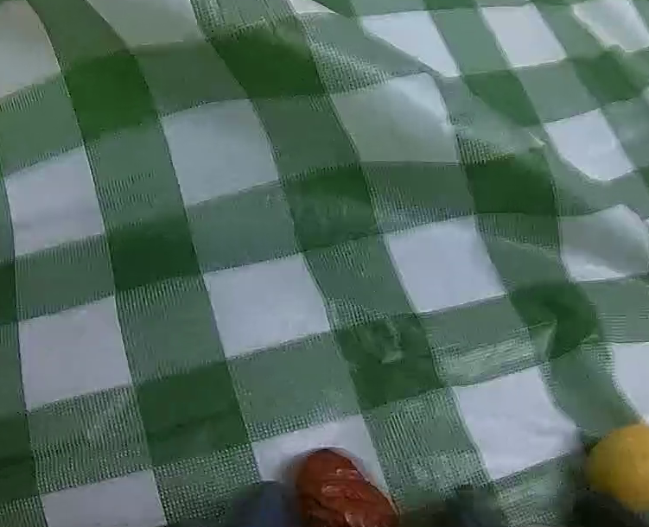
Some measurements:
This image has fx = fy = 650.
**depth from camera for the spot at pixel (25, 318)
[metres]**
Approx. 0.184 metres.

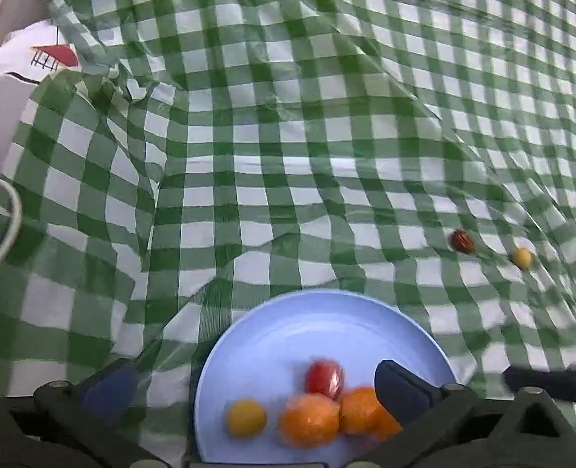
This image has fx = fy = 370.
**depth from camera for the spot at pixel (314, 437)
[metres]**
Approx. 0.201 metres.

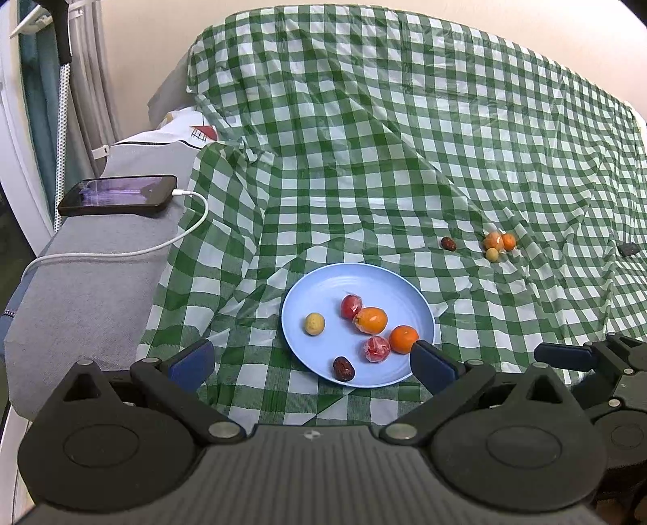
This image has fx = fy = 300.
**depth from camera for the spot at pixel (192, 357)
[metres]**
Approx. 0.114 metres.

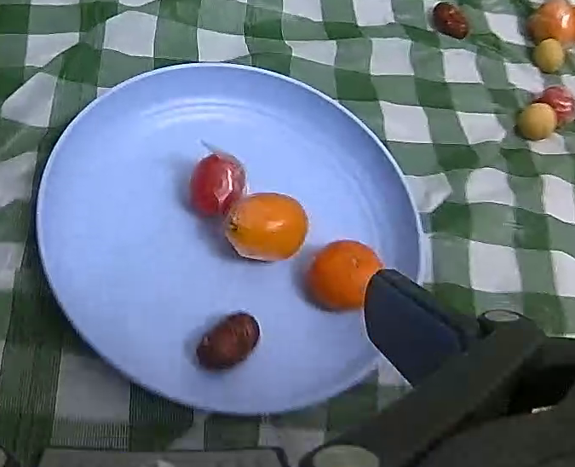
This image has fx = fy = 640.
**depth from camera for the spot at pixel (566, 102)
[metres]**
Approx. 0.425 metres.

